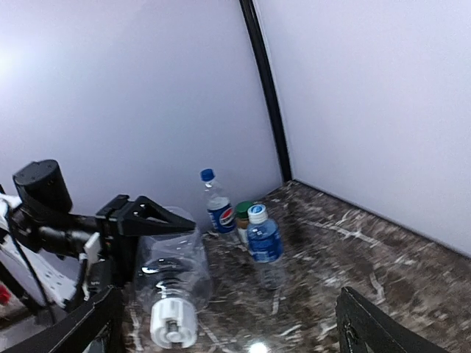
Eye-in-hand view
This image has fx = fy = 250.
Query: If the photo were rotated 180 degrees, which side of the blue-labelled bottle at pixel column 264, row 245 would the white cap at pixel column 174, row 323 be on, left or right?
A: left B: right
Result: B
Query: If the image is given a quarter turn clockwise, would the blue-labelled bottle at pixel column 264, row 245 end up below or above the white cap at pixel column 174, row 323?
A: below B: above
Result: A
